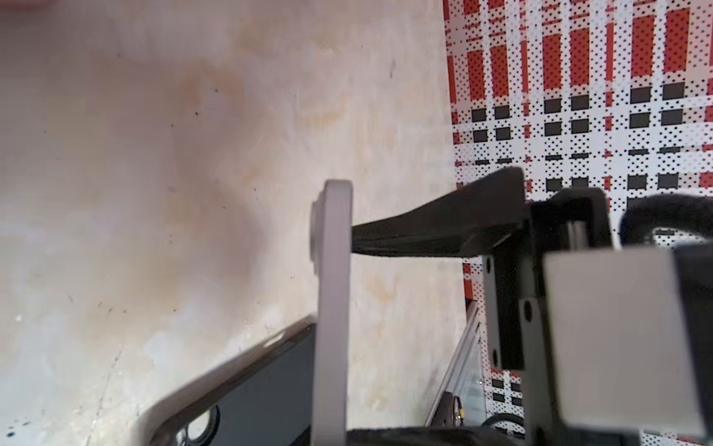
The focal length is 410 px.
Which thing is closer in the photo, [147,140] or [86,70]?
[86,70]

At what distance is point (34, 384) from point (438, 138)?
1.649 feet

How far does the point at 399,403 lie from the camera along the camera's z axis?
453mm

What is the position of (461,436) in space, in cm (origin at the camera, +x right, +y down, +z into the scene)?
(4.3, 8.3, 17.6)

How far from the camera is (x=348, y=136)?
347mm

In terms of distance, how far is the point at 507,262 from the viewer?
0.19m

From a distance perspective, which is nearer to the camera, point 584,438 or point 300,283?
point 584,438

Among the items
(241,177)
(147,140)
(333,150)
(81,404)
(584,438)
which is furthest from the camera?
(333,150)

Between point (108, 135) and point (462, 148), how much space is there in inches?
23.29

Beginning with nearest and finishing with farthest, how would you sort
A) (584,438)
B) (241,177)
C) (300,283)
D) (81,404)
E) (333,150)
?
1. (584,438)
2. (81,404)
3. (241,177)
4. (300,283)
5. (333,150)

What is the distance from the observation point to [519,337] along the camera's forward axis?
0.19m

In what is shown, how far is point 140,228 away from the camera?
18.1 centimetres

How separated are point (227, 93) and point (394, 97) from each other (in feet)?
0.78

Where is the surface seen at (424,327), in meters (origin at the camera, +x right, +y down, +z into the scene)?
(0.082, 0.121, 0.522)

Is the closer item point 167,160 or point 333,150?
point 167,160

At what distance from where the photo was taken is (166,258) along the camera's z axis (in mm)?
193

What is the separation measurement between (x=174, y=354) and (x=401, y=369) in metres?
0.31

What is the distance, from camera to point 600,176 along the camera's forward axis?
61.3cm

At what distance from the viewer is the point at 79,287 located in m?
0.16

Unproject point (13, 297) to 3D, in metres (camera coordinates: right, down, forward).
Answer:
(-0.120, 0.024, 0.138)

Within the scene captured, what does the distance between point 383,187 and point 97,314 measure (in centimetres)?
28.8

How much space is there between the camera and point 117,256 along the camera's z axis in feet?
0.56

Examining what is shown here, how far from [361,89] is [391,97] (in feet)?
0.21
